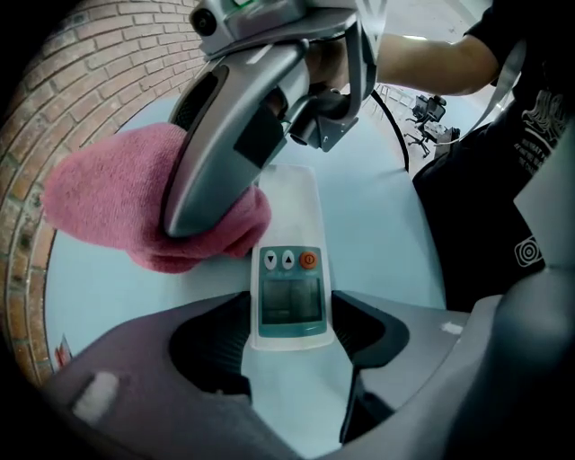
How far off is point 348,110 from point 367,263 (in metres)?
0.127

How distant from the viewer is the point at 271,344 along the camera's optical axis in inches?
2.75

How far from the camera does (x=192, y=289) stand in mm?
91

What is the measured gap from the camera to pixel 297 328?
7.4 cm

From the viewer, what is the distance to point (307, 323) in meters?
0.075

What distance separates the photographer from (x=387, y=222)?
0.139 meters

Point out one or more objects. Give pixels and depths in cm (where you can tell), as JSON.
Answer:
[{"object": "white remote control", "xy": [290, 288], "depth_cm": 8.3}, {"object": "cloth", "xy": [125, 202]}]

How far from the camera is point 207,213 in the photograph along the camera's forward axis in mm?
60

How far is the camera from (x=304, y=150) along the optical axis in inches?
6.70

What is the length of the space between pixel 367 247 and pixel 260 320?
0.372 feet

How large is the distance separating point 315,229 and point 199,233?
0.077 metres

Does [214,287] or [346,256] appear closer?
[214,287]

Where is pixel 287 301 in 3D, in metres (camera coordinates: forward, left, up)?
(0.080, 0.003, -0.048)

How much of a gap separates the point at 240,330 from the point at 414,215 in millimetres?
232

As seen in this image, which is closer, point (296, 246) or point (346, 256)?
point (296, 246)

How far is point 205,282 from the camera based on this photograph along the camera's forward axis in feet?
0.313

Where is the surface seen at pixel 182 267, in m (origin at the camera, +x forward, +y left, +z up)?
(0.074, 0.072, -0.027)

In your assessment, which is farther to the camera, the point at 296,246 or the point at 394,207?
the point at 394,207
